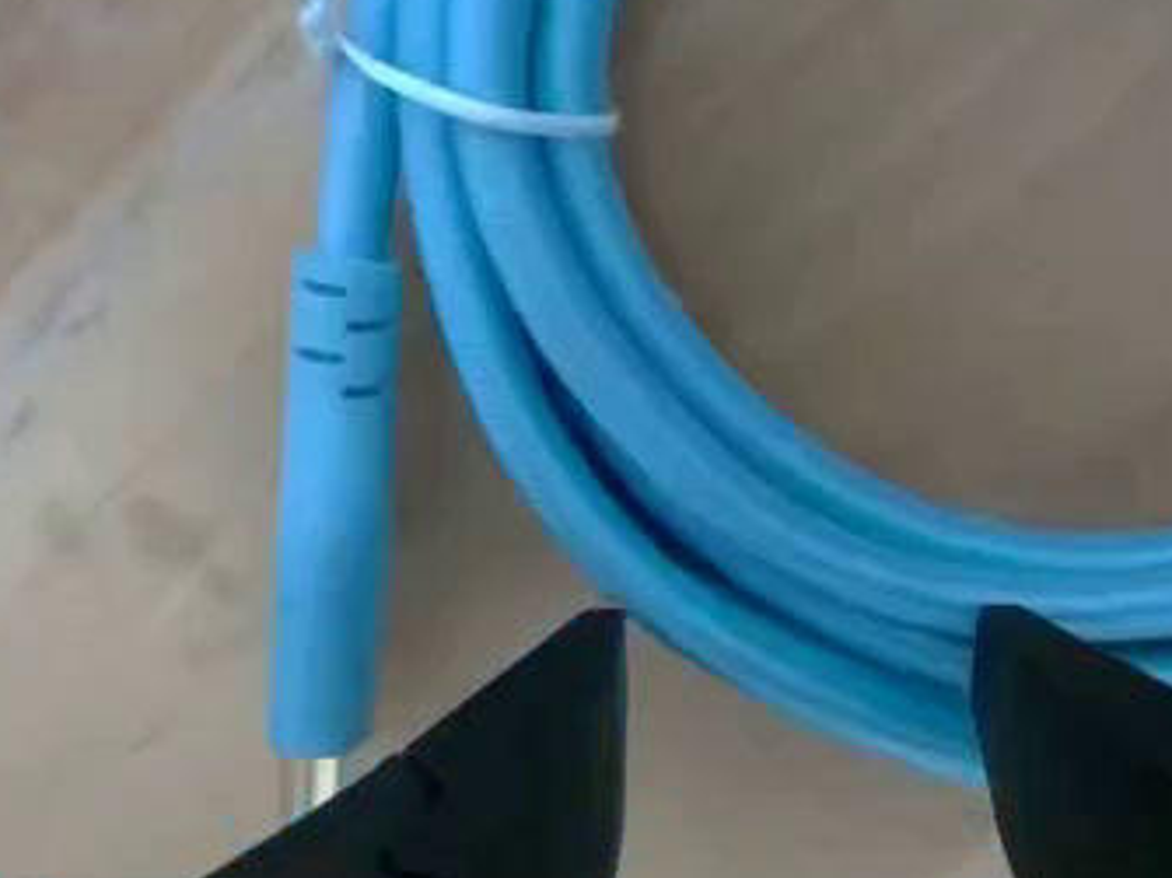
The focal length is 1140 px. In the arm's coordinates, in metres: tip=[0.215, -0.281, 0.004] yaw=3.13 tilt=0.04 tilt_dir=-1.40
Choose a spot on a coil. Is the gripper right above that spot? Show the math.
Coil: pixel (1033, 473)
Spot straight below the gripper: (792, 622)
Offset right in the picture ≈ 0.025 m
Offset up in the picture ≈ 0.013 m
Picture right, in the arm's axes = (cos(yaw), sin(yaw)) = (cos(3.13), sin(3.13)) = (-1.000, 0.012)
Picture up, in the arm's axes = (-sin(yaw), cos(yaw)) = (-0.012, -1.000)
Move = offset right × picture right + offset up × picture up = 0.025 × (-1.000, 0.012) + 0.013 × (-0.012, -1.000) = (-0.025, -0.013) m
Target = tip + move = (0.215, -0.281) + (-0.025, -0.013) = (0.190, -0.294) m
Distance to move = √((-0.025)² + (-0.013)²) = 0.028 m
Lined up (within 0.02 m)? 0.028 ≥ 0.02, so no
